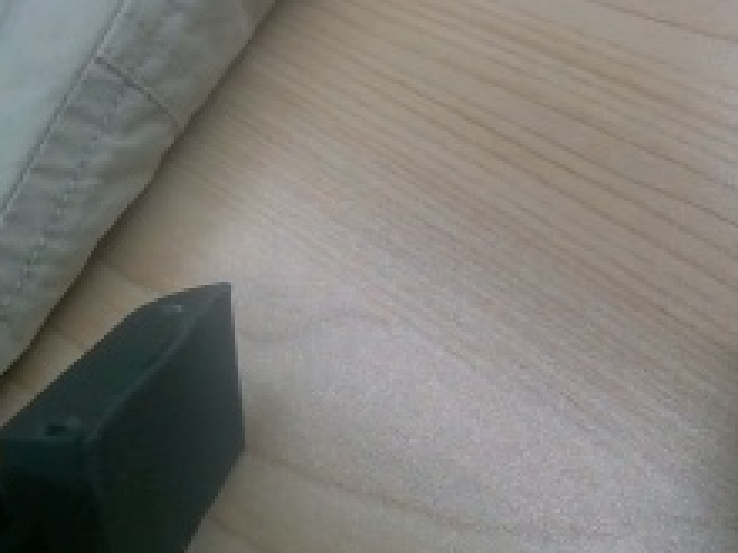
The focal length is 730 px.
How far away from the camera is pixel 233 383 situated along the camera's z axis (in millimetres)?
93

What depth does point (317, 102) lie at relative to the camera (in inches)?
5.29

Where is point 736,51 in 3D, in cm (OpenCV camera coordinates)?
(7.0, -4.3, 13.1)

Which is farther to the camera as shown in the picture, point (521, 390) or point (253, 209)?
point (253, 209)

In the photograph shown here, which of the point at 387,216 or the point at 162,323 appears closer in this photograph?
the point at 162,323

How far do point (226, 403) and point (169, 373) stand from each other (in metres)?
0.016

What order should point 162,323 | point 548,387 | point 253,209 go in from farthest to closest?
point 253,209 → point 548,387 → point 162,323

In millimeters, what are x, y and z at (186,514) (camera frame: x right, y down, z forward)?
(-19, 25, 80)

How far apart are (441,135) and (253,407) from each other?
56 mm

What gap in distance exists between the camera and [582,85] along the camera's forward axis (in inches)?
5.14

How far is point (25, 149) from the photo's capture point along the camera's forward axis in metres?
0.101

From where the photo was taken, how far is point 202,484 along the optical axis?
8.3 cm

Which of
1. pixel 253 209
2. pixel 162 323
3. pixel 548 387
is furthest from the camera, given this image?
pixel 253 209

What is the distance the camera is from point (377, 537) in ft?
0.314

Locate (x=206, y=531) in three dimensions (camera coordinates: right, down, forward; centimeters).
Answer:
(-2.1, 3.4, 9.9)

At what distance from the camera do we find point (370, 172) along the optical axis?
0.411 feet

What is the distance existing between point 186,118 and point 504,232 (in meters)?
0.055

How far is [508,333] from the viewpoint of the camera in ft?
0.354

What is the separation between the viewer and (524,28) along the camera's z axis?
139mm

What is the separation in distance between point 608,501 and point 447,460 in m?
0.022

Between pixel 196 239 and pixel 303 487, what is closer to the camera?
pixel 303 487

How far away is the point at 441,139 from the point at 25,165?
0.064 meters

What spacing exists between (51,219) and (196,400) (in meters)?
0.039
